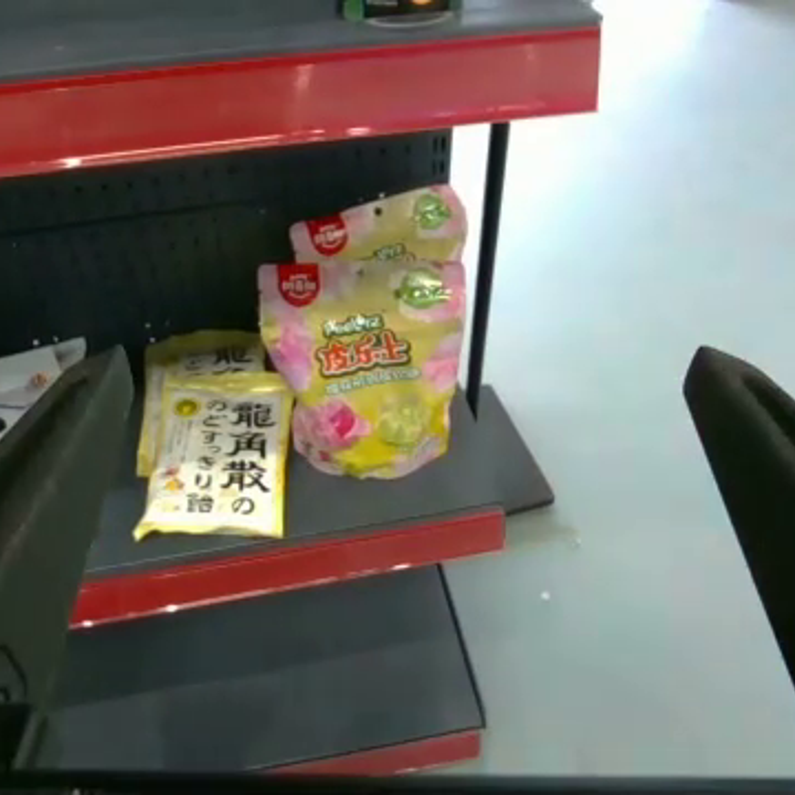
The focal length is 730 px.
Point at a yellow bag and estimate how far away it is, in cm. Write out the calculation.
Pixel: (226, 411)
Edges: (157, 453), (285, 463)
Size in the image = √((285 − 157)² + (463 − 453)²) = 128 px
Real size ≈ 12.0 cm
Depth = focal length × real size / size in the image = 730 × 12.0 / 128 = 68.4 cm
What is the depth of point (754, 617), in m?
1.206
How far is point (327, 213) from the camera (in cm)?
75.4
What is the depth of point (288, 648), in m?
0.992
